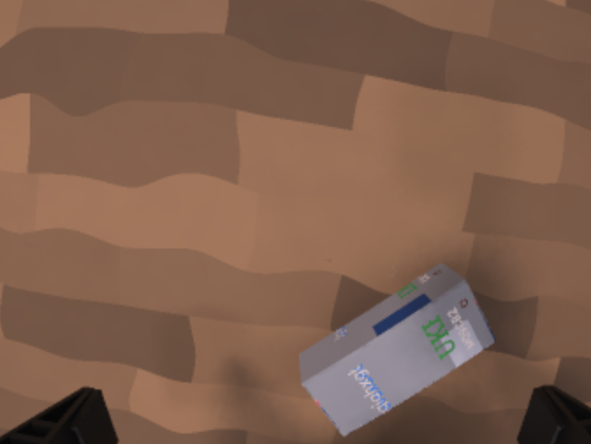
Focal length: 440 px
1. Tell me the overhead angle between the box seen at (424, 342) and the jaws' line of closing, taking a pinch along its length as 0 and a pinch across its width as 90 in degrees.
33
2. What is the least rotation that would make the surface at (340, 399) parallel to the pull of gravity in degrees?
90
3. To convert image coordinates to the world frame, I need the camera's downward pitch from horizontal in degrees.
82
